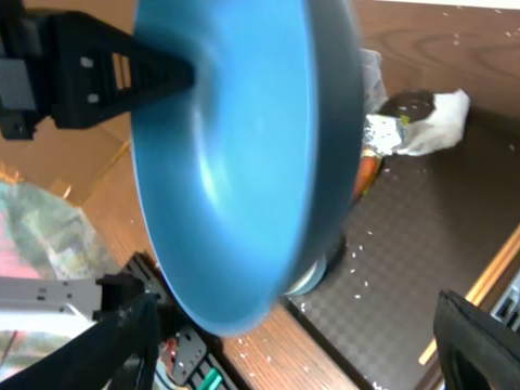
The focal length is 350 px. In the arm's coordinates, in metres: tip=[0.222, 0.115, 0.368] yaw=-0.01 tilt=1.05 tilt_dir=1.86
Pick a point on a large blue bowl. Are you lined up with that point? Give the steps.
Large blue bowl: pixel (247, 142)
Spot straight below the gripper: (462, 387)
Gap right in the image ~ -0.062 m
Gap up in the image ~ 0.119 m
Image right, in the arm's axes = (cos(yaw), sin(yaw)) = (cos(-0.01), sin(-0.01)) = (1.000, -0.010)
Image up, in the arm's axes = (-sin(yaw), cos(yaw)) = (0.010, 1.000)
Move = gap right * image right + gap up * image up = -0.062 * (1.000, -0.010) + 0.119 * (0.010, 1.000) = (-0.061, 0.120) m
Target = tip + move = (0.222, 0.115) + (-0.061, 0.120) = (0.161, 0.235) m
Distance to move = sqrt((-0.061)**2 + 0.120**2) = 0.135 m
Lined up (within 0.02 m)? 0.135 >= 0.02, so no
